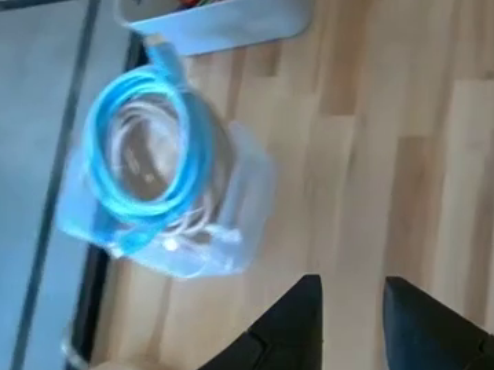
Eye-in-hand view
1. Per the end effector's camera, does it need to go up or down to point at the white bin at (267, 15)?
up
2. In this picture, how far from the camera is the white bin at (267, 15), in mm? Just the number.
423
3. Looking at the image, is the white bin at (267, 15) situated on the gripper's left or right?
left
